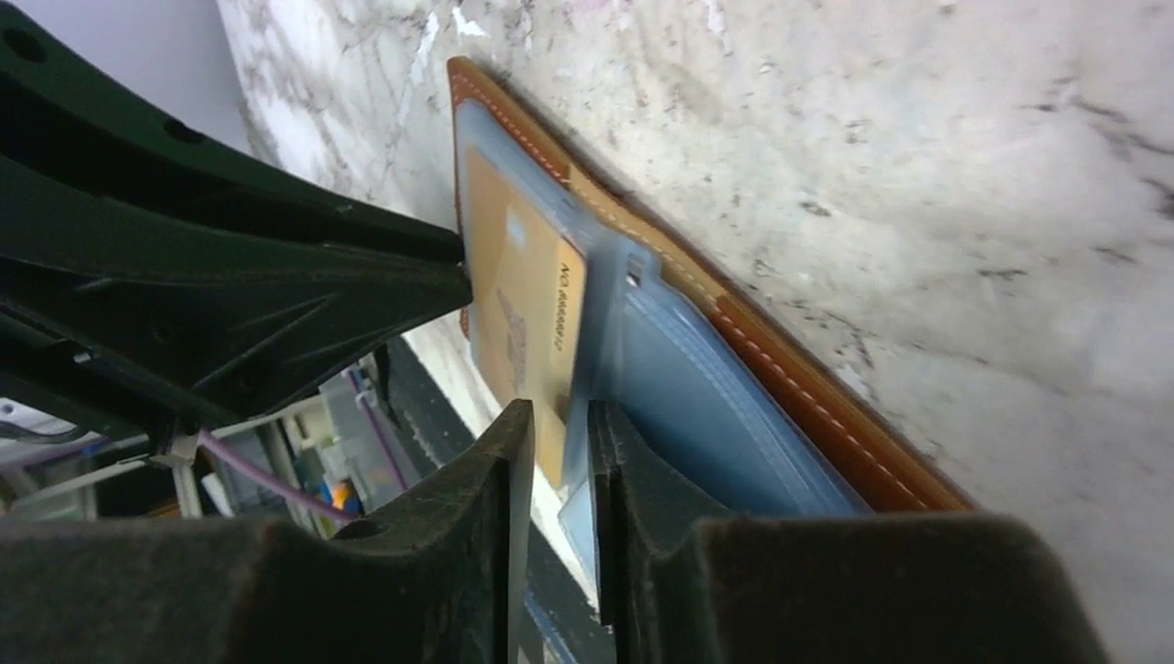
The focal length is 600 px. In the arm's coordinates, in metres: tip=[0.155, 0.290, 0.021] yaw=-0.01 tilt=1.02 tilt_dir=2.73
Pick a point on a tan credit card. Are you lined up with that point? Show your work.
Tan credit card: pixel (528, 269)
Going straight down, the gripper lands at: (568, 408)
Offset right in the picture ≈ -0.015 m
Offset up in the picture ≈ 0.032 m
Picture right, in the arm's axes = (cos(yaw), sin(yaw)) = (cos(-0.01), sin(-0.01)) = (1.000, -0.010)
Picture up, in the arm's axes = (-sin(yaw), cos(yaw)) = (0.010, 1.000)
Move = offset right * picture right + offset up * picture up = -0.015 * (1.000, -0.010) + 0.032 * (0.010, 1.000) = (-0.015, 0.032) m
Target = tip + move = (0.155, 0.290) + (-0.015, 0.032) = (0.140, 0.322) m
Distance to move = sqrt((-0.015)^2 + 0.032^2) = 0.035 m
Lined up (within 0.02 m)? 0.035 >= 0.02, so no
